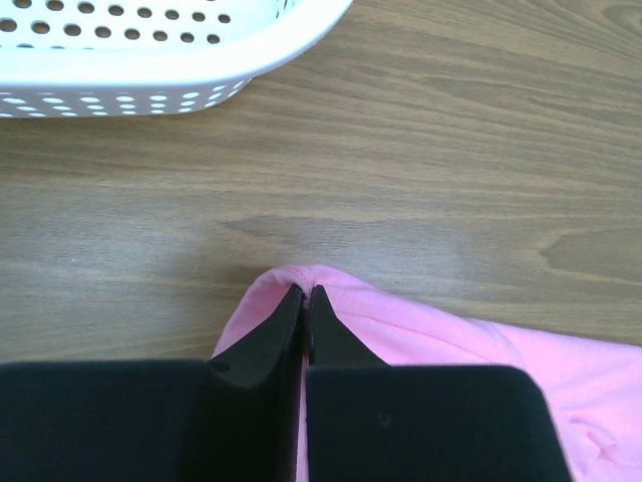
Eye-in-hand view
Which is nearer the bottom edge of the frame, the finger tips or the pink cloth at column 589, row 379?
The pink cloth at column 589, row 379

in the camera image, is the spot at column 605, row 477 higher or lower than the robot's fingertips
Lower

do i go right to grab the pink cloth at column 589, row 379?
Yep

